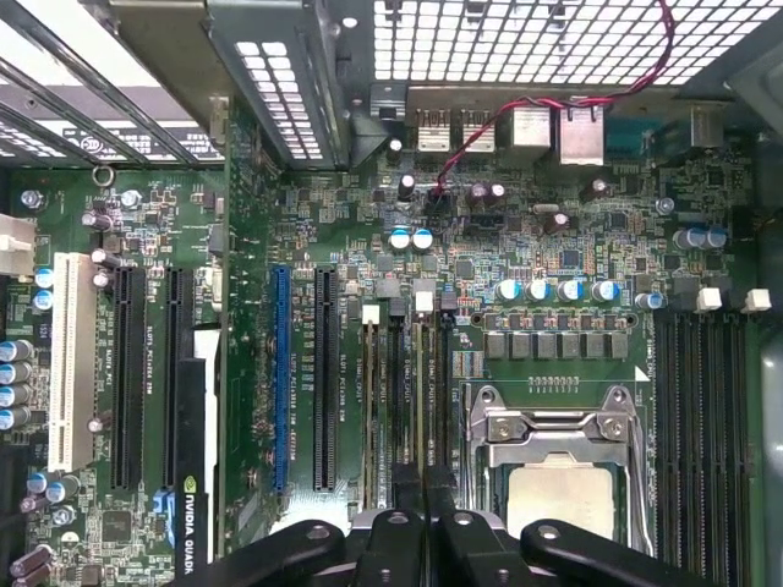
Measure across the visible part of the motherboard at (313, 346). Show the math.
Actual span ≈ 30.6 cm
Edge pixels: (33, 347), (756, 346)
Apparent span = √((756 - 33)² + (347 - 346)²) = 723 px
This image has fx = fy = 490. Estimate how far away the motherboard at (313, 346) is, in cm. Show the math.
Depth = focal length × actual span / apparent span = 490 × 30.6 / 723 = 20.7 cm
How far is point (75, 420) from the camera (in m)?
0.188
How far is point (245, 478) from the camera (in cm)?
15.0
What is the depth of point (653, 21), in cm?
13.6
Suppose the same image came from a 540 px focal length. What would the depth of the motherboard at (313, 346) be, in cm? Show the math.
Depth = focal length × actual span / apparent span = 540 × 30.6 / 723 = 22.9 cm
